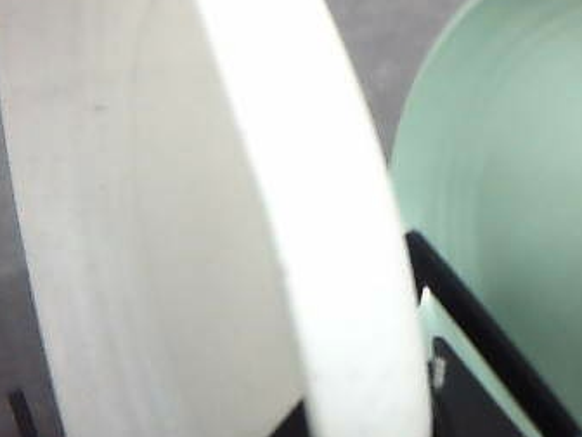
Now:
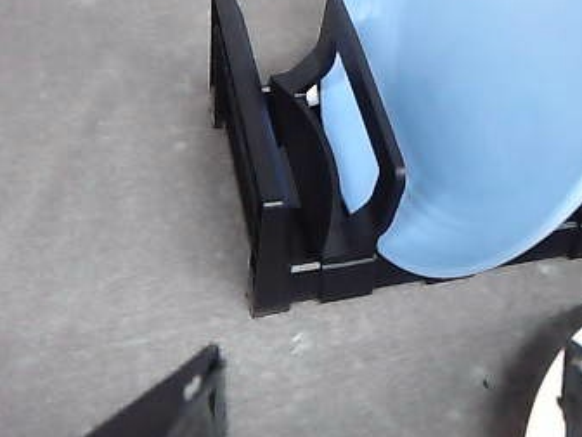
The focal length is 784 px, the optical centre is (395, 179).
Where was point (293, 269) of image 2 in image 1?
out of view
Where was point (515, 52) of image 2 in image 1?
out of view
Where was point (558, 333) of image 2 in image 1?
out of view
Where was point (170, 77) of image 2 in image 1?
out of view
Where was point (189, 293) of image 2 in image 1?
out of view
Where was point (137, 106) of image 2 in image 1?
out of view
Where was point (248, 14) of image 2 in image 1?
out of view
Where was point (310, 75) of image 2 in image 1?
out of view
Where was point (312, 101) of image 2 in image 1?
out of view
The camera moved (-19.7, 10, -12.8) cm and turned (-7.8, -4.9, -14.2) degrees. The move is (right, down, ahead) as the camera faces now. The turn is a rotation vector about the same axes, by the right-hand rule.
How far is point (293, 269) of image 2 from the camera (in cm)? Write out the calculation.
In image 1: out of view, so can't triangulate
Estimated depth ≈ 33.3 cm
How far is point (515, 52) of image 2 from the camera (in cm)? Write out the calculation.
In image 1: out of view, so can't triangulate
Estimated depth ≈ 31.6 cm
